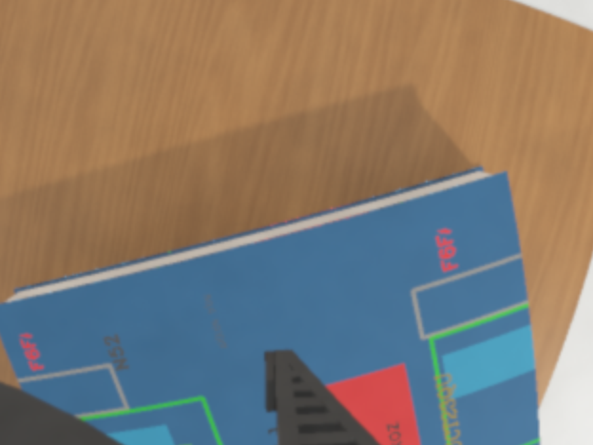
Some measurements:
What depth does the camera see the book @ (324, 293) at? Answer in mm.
174mm from the camera.
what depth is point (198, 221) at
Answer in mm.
190mm or so.
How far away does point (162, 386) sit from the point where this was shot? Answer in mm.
That's 177mm.
